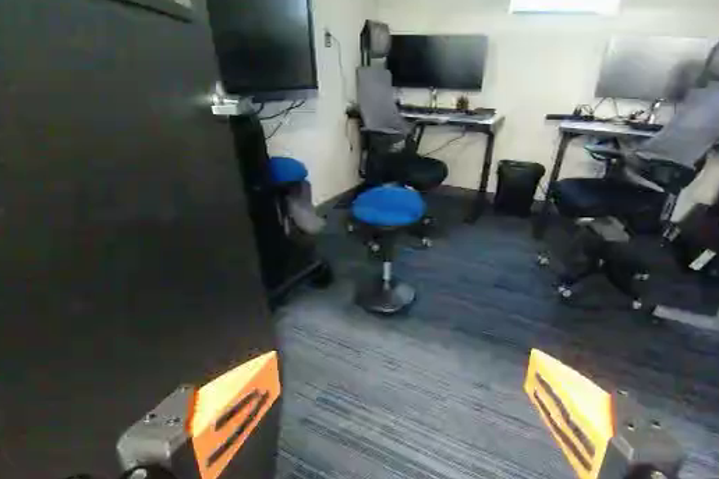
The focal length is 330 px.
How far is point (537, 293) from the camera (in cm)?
186.6
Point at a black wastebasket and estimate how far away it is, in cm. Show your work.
Pixel: (517, 176)
Opposite edges: (516, 214), (522, 162)
Size in pixels = sqrt((522 - 516)**2 + (214 - 162)**2) = 52 px
True size ~ 42.4 cm
Distance = focal length * true size / size in pixels = 330 * 42.4 / 52 = 269.1 cm
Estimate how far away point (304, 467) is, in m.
1.033
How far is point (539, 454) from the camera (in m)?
1.084
